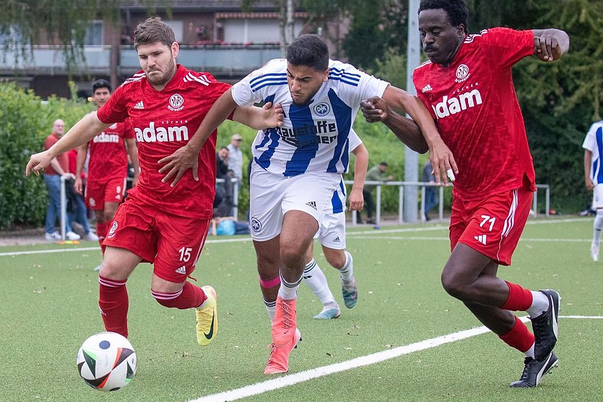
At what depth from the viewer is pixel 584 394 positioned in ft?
16.9

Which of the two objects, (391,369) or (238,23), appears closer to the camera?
(391,369)

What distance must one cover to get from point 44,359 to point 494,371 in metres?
2.94

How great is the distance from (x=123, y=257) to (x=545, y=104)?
29730 mm

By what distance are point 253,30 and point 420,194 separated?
68.6 ft

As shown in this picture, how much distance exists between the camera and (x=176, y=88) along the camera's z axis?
5859 mm

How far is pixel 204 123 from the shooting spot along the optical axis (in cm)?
568

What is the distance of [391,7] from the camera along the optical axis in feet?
125

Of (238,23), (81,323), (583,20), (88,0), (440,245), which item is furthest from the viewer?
(238,23)

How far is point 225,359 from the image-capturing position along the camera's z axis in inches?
242

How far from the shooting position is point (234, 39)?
4662cm

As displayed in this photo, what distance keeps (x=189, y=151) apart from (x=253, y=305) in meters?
3.47

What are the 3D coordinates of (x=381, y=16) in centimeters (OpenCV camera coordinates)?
(325, -755, 3722)

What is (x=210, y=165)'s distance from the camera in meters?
5.97

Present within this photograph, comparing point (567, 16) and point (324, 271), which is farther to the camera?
point (567, 16)

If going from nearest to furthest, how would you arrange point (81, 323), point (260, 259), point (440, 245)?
point (260, 259) → point (81, 323) → point (440, 245)

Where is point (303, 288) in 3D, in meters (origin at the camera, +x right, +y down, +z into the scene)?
(0.02, 0.98, 10.21)

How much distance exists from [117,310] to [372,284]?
5.38 m

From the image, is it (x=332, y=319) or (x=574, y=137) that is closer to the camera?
(x=332, y=319)

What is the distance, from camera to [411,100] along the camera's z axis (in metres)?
5.38

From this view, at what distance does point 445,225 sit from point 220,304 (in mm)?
15294

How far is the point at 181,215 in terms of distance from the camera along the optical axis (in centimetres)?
578

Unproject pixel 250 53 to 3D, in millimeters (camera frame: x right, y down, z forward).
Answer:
(-2441, -7065, 43718)
